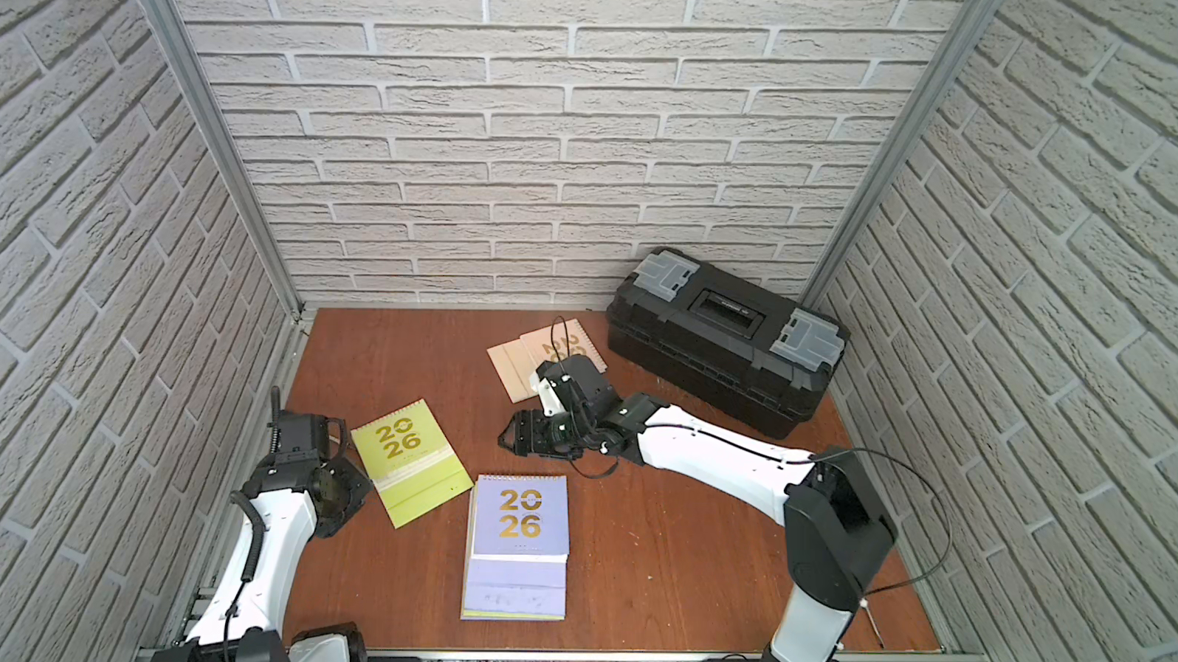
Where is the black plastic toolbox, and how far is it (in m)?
(759, 358), 0.928 m
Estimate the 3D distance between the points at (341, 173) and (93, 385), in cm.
55.1
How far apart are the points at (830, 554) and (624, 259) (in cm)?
81.6
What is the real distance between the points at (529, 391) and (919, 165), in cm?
80.0
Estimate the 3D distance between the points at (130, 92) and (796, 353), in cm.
109.2
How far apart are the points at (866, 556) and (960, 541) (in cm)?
50.4
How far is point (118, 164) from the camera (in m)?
0.720
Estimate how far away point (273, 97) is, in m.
0.907
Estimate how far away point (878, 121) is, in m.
0.939
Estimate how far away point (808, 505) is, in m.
0.466
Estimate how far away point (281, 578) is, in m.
0.494
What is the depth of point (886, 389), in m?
0.995
